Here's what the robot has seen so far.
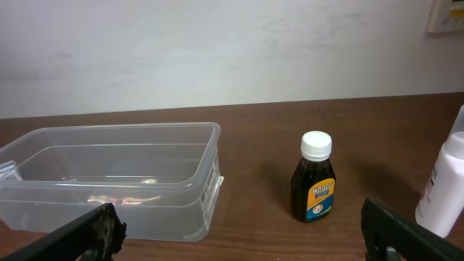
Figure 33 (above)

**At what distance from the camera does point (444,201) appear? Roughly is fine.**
23 centimetres

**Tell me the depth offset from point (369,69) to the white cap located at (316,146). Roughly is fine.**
-31 centimetres

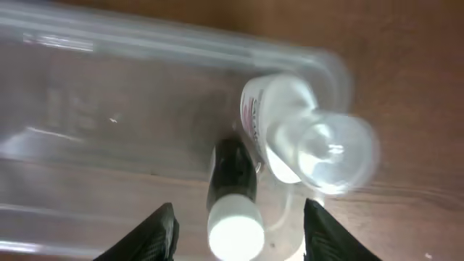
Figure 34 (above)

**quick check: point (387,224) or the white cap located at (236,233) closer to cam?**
the white cap located at (236,233)

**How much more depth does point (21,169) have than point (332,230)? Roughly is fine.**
16 centimetres

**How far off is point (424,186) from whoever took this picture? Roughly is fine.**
25 centimetres

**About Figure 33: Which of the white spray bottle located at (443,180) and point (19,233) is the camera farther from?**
point (19,233)

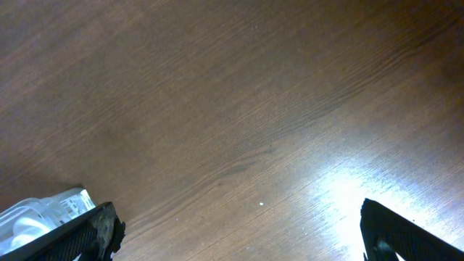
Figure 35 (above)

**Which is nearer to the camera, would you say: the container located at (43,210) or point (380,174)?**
the container located at (43,210)

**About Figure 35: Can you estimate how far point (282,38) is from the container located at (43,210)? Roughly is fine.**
38 centimetres

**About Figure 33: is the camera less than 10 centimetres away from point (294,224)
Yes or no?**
no

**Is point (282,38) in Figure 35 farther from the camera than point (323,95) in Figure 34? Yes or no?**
yes

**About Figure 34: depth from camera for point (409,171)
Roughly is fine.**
25 centimetres

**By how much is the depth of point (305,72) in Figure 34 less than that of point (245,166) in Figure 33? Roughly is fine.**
18 centimetres

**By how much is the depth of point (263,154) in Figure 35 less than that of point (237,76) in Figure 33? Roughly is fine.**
24 centimetres

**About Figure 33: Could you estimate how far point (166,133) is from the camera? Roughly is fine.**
35 centimetres

